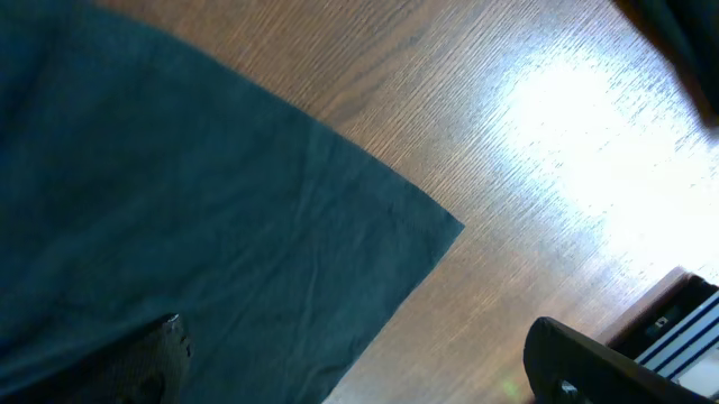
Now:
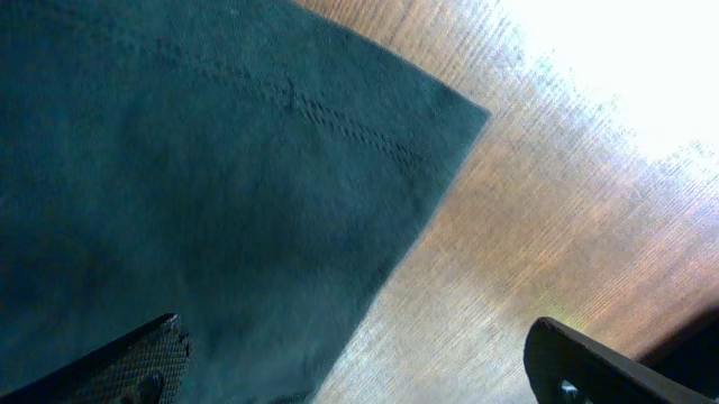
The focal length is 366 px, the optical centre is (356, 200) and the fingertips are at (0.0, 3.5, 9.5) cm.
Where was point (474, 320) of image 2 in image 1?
[446, 337]
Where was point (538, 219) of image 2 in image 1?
[484, 281]
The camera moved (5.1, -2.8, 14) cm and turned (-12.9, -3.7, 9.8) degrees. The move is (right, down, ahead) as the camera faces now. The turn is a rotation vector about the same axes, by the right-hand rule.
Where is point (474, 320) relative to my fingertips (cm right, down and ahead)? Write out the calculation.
Same point in image 1: (446, 337)
Lens distortion: small
Corrected for the turn = (446, 337) rotated by (12.9, 3.7, -9.8) degrees = (481, 233)
Shift in y = 233 - 320 = -87 px
Pixels from centre = 233 - 200 = 33 px
Depth = (focal length × move down - pixels from centre × move ahead) / shift = (366 × (-2.8) - 33 × 14) / (-87) = (-1024.8 - 462) / (-87) = -1486.8 / (-87) = 17.1 cm
Right of the camera = (x - centre x) × depth / focal length = (474 - 356) × 17.1 / 366 = 5.5 cm
Down from the camera = (y - centre y) × depth / focal length = (320 - 200) × 17.1 / 366 = 5.6 cm
Offset = (right, down, depth) - fingertips = (5.5, 5.6, 17.1) - (0.0, 3.5, 9.5) = (5.5, 2.1, 7.6) cm
Between the fingers? no
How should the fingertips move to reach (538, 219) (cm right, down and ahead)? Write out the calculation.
Same point in image 1: (484, 281)
Lens distortion: small
Corrected for the turn = (484, 281) rotated by (12.9, 3.7, -9.8) degrees = (514, 174)
Shift in y = 174 - 219 = -45 px
Pixels from centre = 174 - 200 = -26 px
Depth = (focal length × move down - pixels from centre × move ahead) / shift = (366 × (-2.8) - (-26) × 14) / (-45) = (-1024.8 - (-364)) / (-45) = -660.8 / (-45) = 14.7 cm
Right of the camera = (x - centre x) × depth / focal length = (538 - 356) × 14.7 / 366 = 7.3 cm
Down from the camera = (y - centre y) × depth / focal length = (219 - 200) × 14.7 / 366 = 0.8 cm
Offset = (right, down, depth) - fingertips = (7.3, 0.8, 14.7) - (0.0, 3.5, 9.5) = (7.3, -2.7, 5.2) cm
Between the fingers? no
